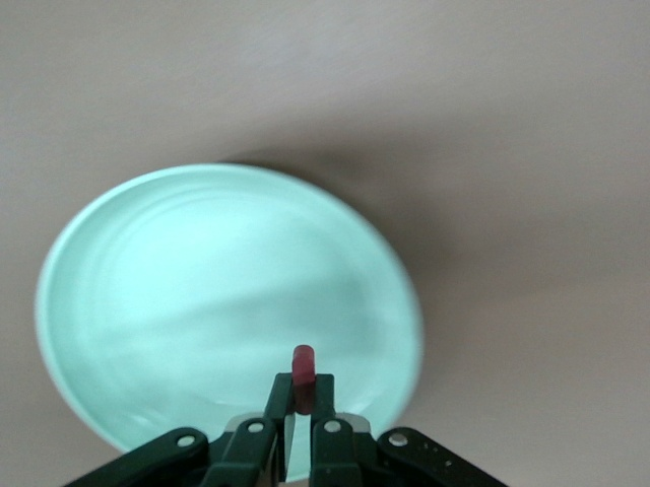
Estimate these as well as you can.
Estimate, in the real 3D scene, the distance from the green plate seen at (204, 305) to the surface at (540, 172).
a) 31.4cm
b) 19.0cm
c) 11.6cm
b)
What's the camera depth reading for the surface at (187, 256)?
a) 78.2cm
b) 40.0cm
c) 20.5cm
c)
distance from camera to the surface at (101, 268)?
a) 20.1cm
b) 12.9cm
a)
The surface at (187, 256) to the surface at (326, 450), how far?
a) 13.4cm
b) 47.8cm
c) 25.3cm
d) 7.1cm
a)
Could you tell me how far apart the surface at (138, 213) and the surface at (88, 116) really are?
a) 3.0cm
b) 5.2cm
b)
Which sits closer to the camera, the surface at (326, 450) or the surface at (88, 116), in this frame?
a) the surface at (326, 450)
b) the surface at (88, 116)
a)
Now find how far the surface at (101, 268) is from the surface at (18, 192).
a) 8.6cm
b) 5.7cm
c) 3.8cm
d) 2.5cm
b)
